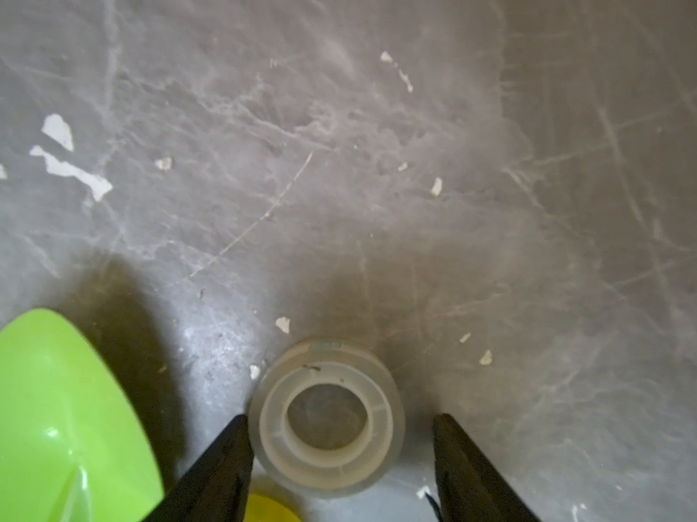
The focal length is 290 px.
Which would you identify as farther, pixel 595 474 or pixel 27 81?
pixel 595 474

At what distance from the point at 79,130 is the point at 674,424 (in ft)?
0.659

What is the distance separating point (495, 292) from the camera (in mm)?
90

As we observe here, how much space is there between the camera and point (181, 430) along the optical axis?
0.095 meters

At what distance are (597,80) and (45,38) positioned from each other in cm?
14.7

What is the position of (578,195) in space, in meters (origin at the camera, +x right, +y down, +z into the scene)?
(0.065, -0.017, 0.086)

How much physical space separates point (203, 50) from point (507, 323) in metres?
0.113

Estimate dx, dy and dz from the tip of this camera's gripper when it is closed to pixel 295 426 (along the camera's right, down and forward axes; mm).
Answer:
(-14, 0, 0)

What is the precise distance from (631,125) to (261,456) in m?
0.138

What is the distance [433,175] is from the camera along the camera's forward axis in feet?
0.276

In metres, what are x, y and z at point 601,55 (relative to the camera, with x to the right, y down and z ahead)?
(0.066, -0.051, 0.080)

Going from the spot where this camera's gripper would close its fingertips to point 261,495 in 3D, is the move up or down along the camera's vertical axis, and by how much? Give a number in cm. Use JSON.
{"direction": "down", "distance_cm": 2.5}

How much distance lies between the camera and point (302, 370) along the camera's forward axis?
0.085m

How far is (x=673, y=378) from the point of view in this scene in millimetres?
97

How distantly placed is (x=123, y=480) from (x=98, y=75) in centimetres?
10.9

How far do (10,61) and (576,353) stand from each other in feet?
0.591

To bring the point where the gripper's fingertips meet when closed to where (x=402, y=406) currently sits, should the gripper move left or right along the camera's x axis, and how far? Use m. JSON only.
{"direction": "right", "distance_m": 0.019}

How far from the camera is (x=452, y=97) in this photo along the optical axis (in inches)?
3.18

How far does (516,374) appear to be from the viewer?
9.5 centimetres

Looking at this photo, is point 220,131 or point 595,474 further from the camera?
point 595,474

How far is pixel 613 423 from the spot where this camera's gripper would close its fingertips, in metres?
0.089

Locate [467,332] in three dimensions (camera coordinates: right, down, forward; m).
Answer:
(0.036, 0.021, 0.092)

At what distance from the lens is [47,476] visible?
9.3cm

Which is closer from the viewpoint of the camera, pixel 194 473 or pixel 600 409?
pixel 194 473

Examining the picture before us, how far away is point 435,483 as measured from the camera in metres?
0.101
